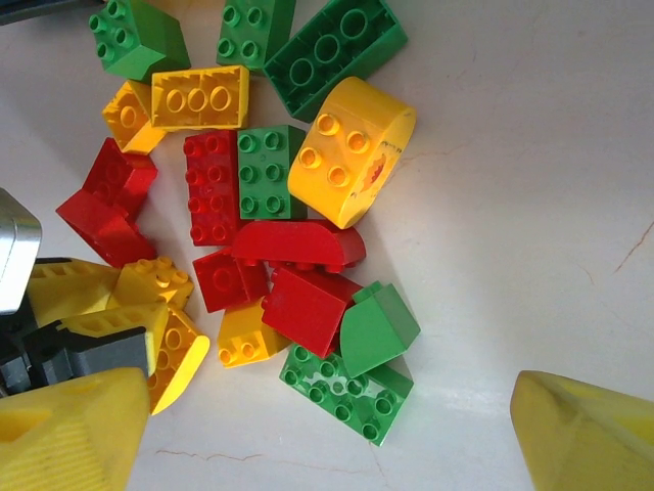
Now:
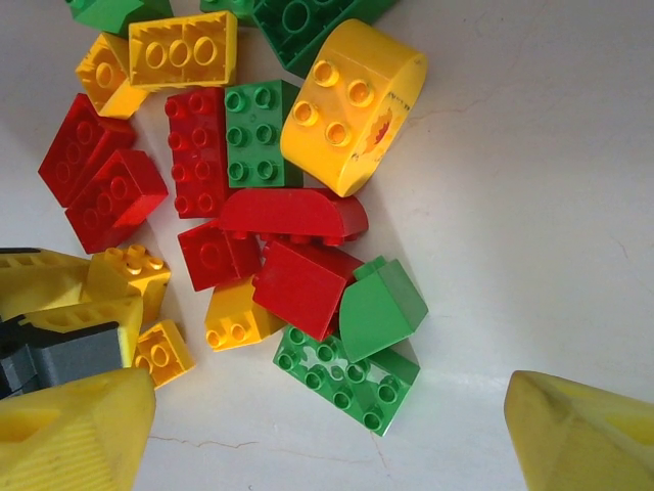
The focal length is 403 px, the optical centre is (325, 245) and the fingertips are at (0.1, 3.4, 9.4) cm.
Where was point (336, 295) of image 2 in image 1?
[337, 316]
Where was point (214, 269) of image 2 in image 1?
[226, 292]
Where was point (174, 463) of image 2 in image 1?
[183, 477]
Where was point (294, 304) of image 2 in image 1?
[299, 324]
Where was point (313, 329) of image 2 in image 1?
[316, 347]
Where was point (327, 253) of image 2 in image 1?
[329, 278]
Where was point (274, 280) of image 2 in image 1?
[281, 303]
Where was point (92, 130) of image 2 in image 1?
[120, 170]
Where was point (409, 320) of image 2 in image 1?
[402, 339]
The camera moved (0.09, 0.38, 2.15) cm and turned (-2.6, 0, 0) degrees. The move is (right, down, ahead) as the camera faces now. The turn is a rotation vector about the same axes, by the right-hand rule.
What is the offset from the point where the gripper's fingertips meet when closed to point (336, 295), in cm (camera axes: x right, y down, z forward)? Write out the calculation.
Same point in image 1: (337, 316)
Lens distortion: small
Corrected for the turn = (337, 316) rotated by (2.6, 0, 0) degrees = (337, 297)
Disparity in y = 297 - 295 = 2 px, too small to triangulate
Estimated depth ≈ 16.6 cm
Right of the camera = (x - centre x) · depth / focal length = (336 - 325) · 16.6 / 403 = 0.5 cm
Down from the camera = (y - centre y) · depth / focal length = (295 - 245) · 16.6 / 403 = 2.1 cm
Offset = (right, down, depth) - fingertips = (0.5, 2.1, 16.6) - (0.1, 3.4, 9.4) = (0.4, -1.3, 7.2) cm
If I closed now, would that point be between the fingertips? no
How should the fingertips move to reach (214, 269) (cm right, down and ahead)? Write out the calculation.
Same point in image 1: (226, 292)
Lens distortion: small
Corrected for the turn = (226, 292) rotated by (2.6, 0, 0) degrees = (226, 274)
Disparity in x = 226 - 214 = 12 px
Pixels from centre = 226 - 325 = -99 px
Depth = (focal length · move right - pixels from centre · move ahead) / disparity = (403 · 0.09 - (-99) · 2.15) / 12 = (36.27 - (-212.85)) / 12 = 249.12 / 12 = 20.8 cm
Right of the camera = (x - centre x) · depth / focal length = (214 - 325) · 20.8 / 403 = -5.7 cm
Down from the camera = (y - centre y) · depth / focal length = (269 - 245) · 20.8 / 403 = 1.2 cm
Offset = (right, down, depth) - fingertips = (-5.7, 1.2, 20.8) - (0.1, 3.4, 9.4) = (-5.8, -2.2, 11.4) cm
If I closed now, would that point be between the fingertips? no
